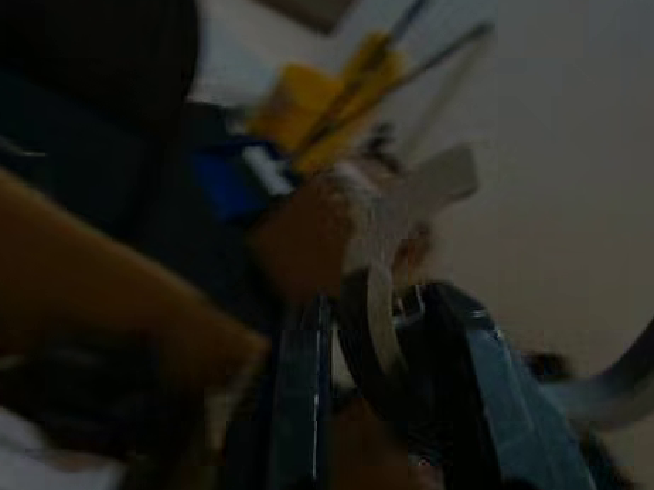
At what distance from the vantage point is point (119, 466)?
39.0cm

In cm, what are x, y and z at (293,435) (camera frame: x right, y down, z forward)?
(-0.4, 2.3, 7.2)

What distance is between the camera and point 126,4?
1.610 ft

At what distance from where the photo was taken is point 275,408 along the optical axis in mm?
76

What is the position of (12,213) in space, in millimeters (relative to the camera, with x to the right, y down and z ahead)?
(-207, -21, 379)

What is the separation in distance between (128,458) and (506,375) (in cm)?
38.0

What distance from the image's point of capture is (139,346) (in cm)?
41.7

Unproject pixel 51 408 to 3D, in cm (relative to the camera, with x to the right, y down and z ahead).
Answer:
(-17.7, 10.5, 37.6)

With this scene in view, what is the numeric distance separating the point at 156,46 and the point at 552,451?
0.520 m

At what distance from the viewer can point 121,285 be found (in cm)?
40.7

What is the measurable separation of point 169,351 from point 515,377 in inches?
14.90

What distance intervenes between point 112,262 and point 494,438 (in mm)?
371

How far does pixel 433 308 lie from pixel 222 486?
0.042 metres

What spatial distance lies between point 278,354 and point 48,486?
1.102 feet

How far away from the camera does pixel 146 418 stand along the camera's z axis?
0.405 metres

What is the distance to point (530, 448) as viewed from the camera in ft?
0.225

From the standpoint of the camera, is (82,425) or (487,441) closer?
(487,441)

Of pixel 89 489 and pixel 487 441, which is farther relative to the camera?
pixel 89 489

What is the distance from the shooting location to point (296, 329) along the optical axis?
9.1 cm

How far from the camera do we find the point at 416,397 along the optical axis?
0.327ft
